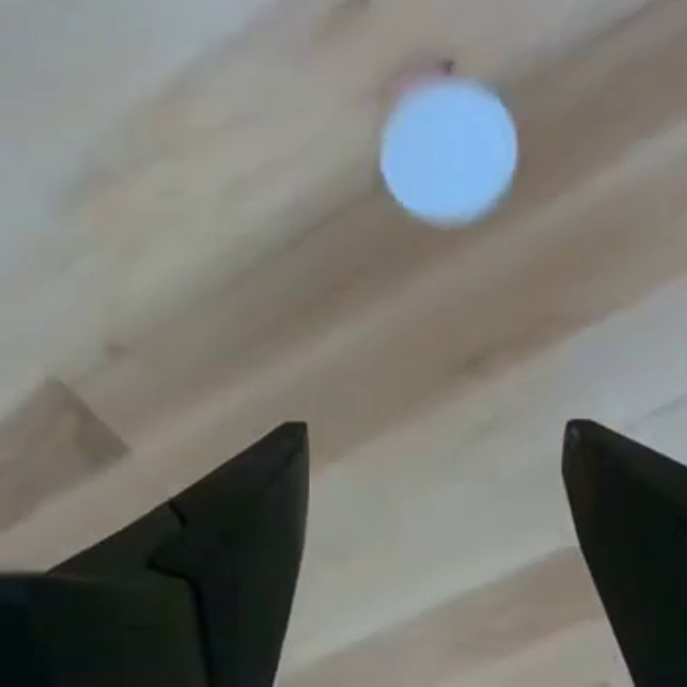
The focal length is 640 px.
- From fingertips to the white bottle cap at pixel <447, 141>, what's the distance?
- ~0.062 metres
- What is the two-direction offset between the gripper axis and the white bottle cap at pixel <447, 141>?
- right 0.004 metres, up 0.050 metres
